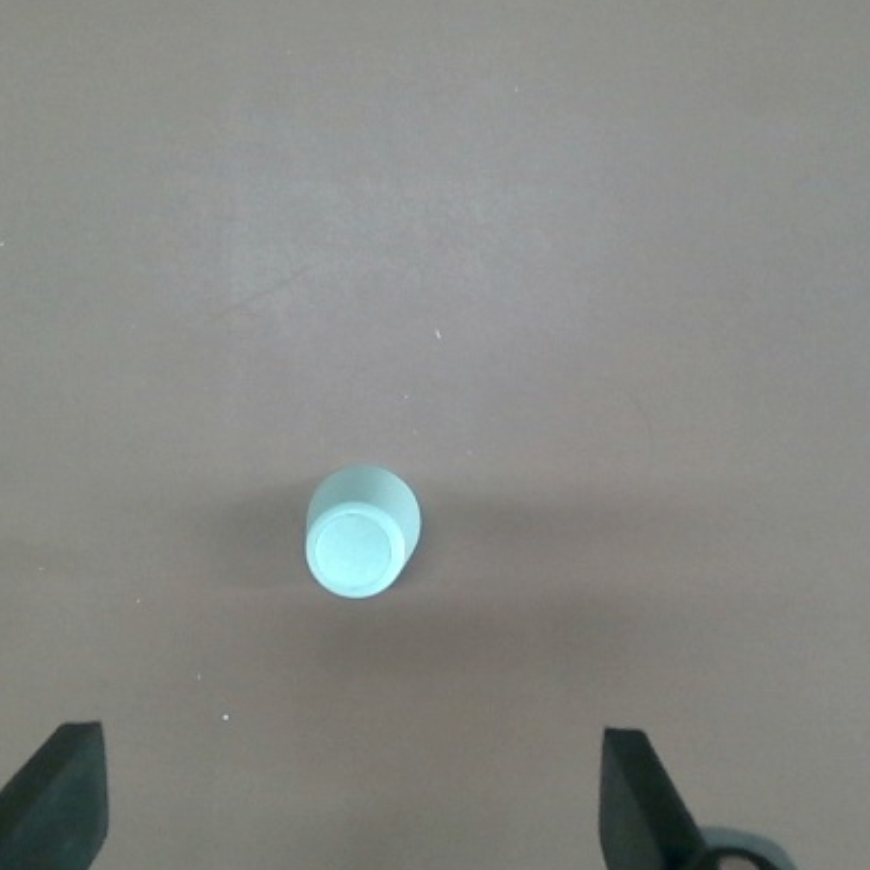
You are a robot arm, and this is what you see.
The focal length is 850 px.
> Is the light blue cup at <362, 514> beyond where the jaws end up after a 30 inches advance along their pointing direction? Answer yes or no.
No
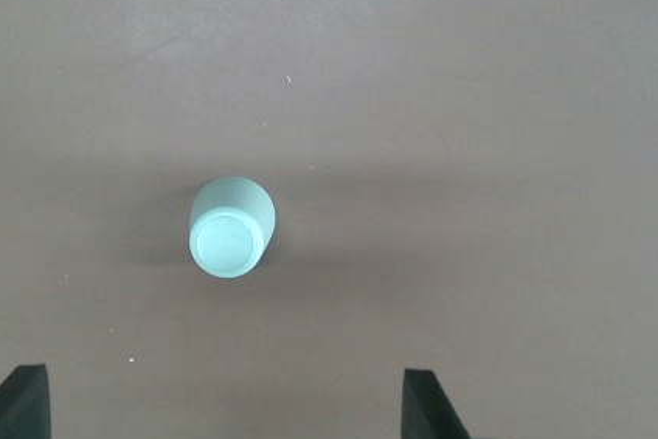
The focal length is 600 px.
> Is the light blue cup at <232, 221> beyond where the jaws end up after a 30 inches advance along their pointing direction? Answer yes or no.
No
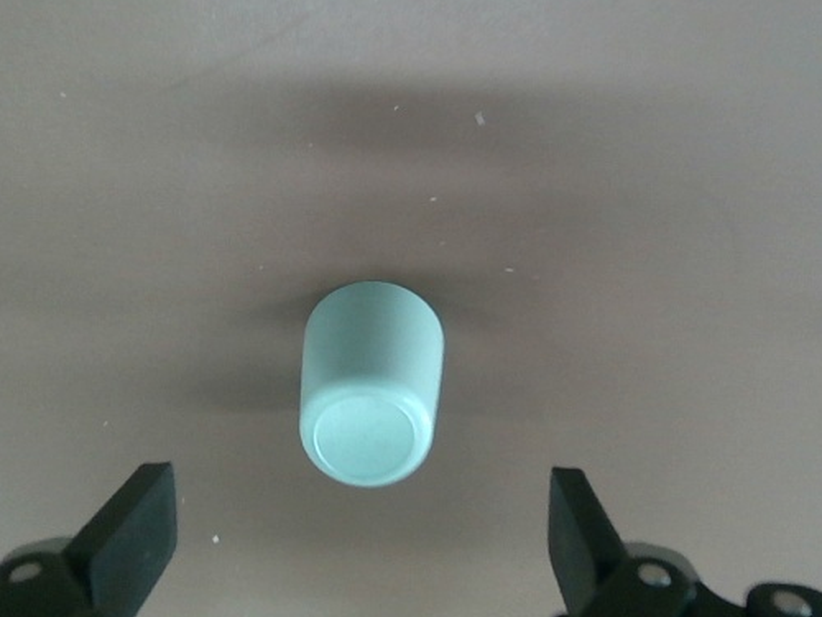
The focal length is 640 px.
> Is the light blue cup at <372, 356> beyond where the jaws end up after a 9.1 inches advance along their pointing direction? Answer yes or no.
No
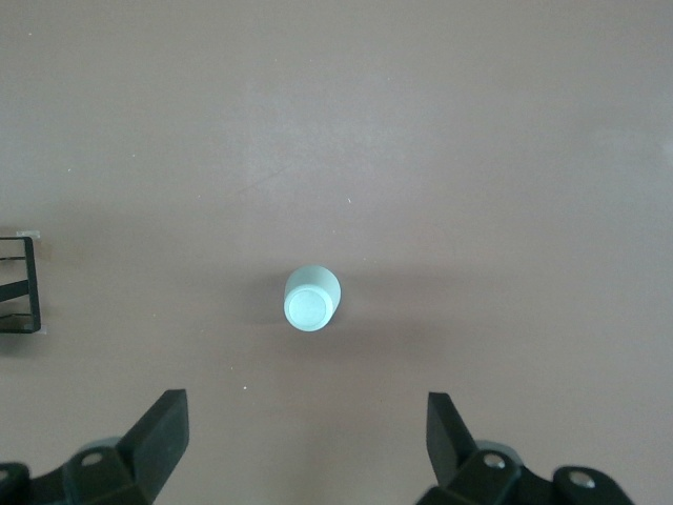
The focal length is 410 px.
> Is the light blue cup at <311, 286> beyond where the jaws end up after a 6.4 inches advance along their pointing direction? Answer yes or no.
Yes
